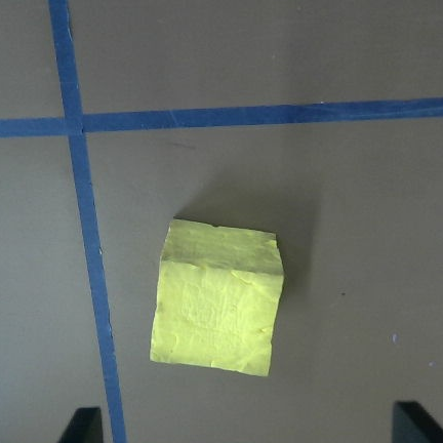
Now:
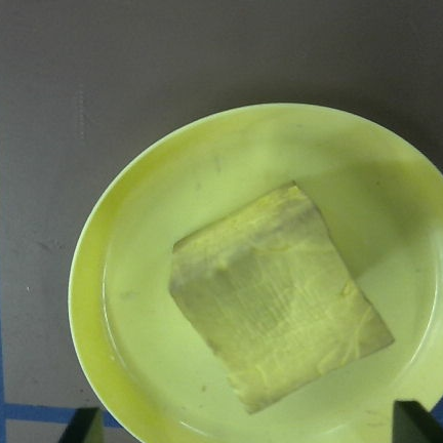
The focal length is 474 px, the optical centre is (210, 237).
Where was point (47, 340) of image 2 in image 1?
out of view
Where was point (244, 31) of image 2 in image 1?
out of view
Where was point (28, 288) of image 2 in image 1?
out of view
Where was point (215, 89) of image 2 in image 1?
out of view
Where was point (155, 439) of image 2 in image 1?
out of view
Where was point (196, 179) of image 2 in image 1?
out of view
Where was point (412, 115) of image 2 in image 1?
out of view
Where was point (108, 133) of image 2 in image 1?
out of view
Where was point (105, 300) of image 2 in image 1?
out of view
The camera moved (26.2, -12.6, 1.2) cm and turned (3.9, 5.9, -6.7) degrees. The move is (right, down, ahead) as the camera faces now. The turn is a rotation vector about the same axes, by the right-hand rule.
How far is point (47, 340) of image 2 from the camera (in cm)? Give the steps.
Match in image 1: out of view, so can't triangulate
Estimated depth ≈ 24.1 cm
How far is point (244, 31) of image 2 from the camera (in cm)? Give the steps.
Match in image 1: out of view, so can't triangulate
Estimated depth ≈ 19.7 cm
